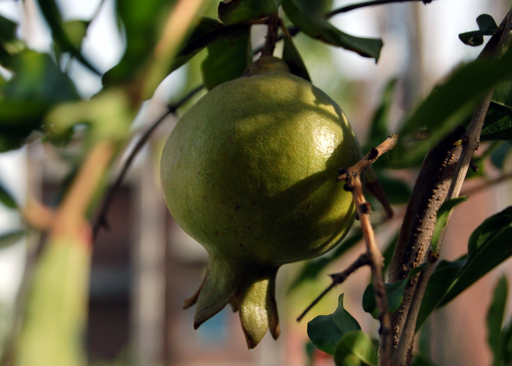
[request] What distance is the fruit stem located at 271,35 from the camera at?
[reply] Seen from the camera, the fruit stem located at 271,35 lies at a depth of 292 mm.
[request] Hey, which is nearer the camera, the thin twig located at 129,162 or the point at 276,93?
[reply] Weighing the thin twig located at 129,162 against the point at 276,93 for camera distance, the nearer is the point at 276,93.
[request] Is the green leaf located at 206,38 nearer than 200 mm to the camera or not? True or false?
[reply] false
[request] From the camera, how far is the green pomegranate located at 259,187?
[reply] Measured from the camera, the green pomegranate located at 259,187 is 246 mm away.
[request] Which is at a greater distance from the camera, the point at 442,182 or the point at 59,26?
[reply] Comparing the point at 59,26 and the point at 442,182, the more distant object is the point at 442,182.
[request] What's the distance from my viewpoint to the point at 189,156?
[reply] The picture puts the point at 189,156 at a depth of 254 mm.
